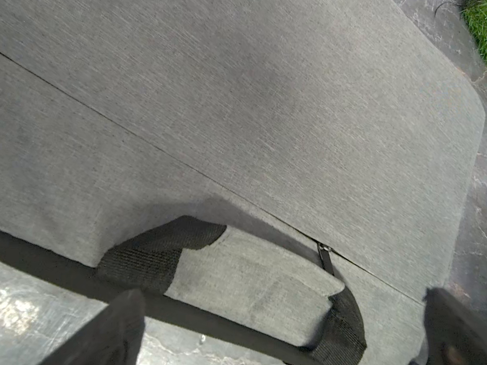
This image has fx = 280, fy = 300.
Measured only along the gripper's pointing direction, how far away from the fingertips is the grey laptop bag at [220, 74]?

Approx. 13.7 cm

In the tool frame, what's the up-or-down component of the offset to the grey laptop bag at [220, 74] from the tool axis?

Up by 4.1 cm

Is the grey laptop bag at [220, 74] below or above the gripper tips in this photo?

Above

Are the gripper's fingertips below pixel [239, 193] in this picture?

Yes

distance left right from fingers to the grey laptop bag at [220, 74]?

Left by 3.8 cm

